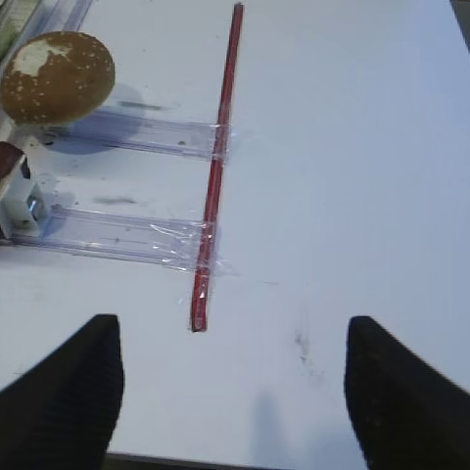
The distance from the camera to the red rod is 349 mm.
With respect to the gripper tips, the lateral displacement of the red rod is 20 mm to the left.
